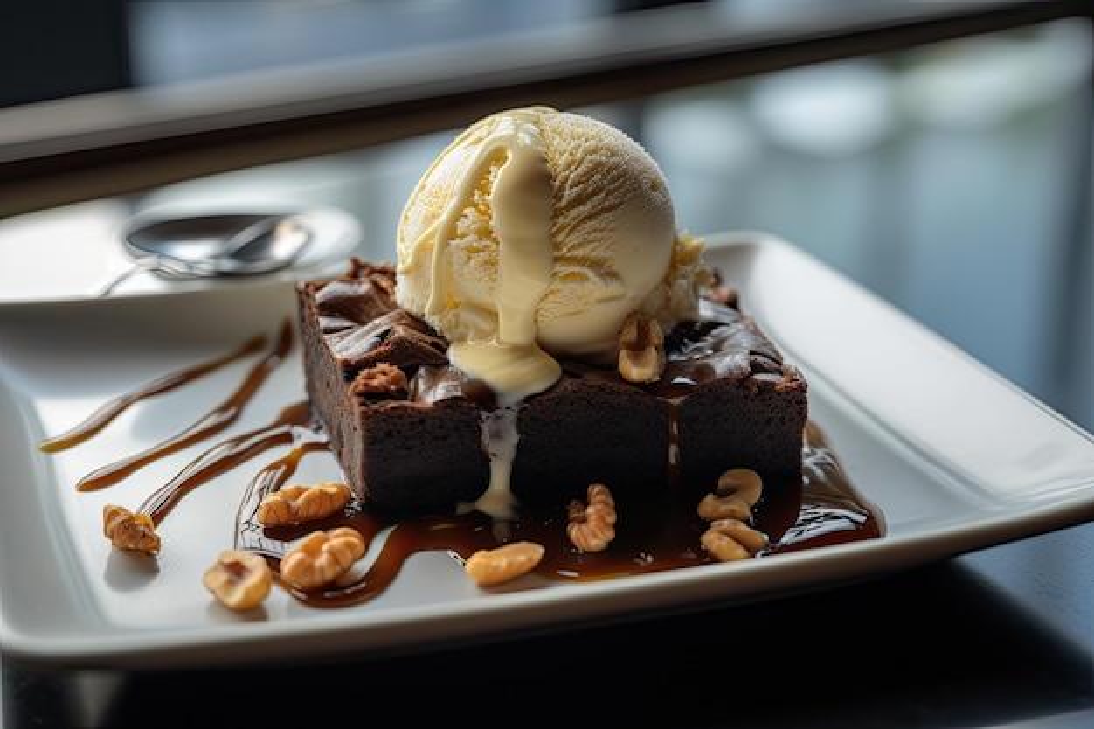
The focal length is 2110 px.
<question>How wide is the scoop of vanilla ice cream where the fingers would close on it? (in centimeters)</question>
<answer>~5.0 cm.</answer>
<question>At what distance from the camera does the scoop of vanilla ice cream appear? (in centimeters)</question>
<answer>~37.4 cm.</answer>
<question>Depth of the brownie from the viewer? (in centimeters)</question>
<answer>~37.4 cm.</answer>
<question>What would a ruler say the brownie is, lengthwise? (in centimeters)</question>
<answer>~8.9 cm.</answer>
